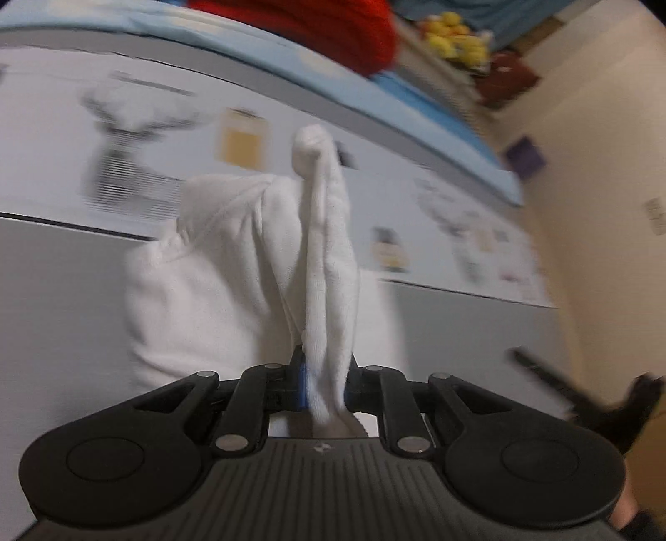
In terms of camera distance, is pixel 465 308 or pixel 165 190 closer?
pixel 165 190

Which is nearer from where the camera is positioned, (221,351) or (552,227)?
(221,351)

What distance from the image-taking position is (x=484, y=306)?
595 millimetres

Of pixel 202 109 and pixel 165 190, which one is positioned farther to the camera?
pixel 202 109

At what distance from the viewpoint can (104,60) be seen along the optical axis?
0.290 meters

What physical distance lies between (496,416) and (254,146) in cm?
41.9

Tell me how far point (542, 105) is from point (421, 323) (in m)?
1.687

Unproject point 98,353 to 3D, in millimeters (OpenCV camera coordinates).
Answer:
(-185, 62, 199)

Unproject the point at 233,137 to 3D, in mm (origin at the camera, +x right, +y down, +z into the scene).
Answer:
(-123, -190, 379)

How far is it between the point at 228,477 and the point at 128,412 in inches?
1.37

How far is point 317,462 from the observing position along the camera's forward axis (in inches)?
2.15

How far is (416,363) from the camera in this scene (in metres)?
0.406

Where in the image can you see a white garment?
[233,266]

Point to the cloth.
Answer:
[310, 148]

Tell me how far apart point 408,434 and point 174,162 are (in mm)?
356

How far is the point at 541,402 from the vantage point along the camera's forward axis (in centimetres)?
58.3

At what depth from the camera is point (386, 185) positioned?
21.67 inches

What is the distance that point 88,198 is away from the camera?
0.236 m

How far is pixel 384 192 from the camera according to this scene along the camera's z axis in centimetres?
53.3
